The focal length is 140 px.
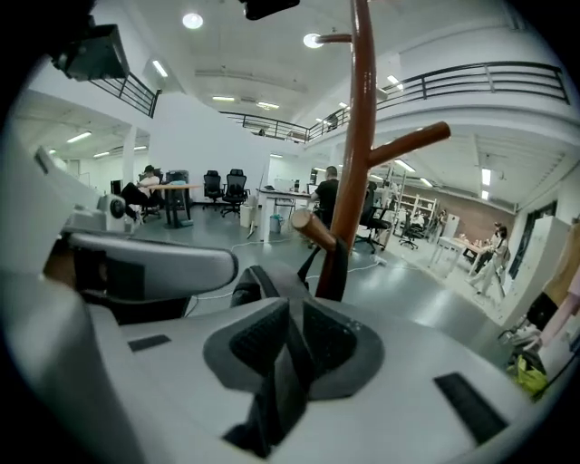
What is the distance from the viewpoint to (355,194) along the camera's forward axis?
0.454ft

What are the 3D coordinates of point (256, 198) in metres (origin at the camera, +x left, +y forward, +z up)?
(0.607, 2.225, 0.533)

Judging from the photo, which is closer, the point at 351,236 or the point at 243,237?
the point at 351,236

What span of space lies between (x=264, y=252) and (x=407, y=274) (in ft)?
6.550

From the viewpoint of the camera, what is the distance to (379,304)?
102.9 cm

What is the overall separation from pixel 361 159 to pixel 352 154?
0.010 m

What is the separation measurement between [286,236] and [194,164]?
3203 millimetres

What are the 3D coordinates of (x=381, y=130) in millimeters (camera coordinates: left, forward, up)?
(-1731, 2036, 1945)

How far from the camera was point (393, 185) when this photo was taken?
228.4cm

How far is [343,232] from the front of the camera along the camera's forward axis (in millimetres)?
149

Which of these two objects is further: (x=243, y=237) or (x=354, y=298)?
(x=243, y=237)

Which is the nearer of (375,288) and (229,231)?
(375,288)

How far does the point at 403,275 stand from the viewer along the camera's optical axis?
4.905 ft

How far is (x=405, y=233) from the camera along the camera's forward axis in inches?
140.86

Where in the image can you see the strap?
(272, 399)

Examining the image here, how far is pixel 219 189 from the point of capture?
3.334 metres

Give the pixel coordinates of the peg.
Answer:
(313, 228)

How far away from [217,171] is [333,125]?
3.991 m

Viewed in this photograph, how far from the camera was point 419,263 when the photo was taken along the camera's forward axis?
2.357 metres
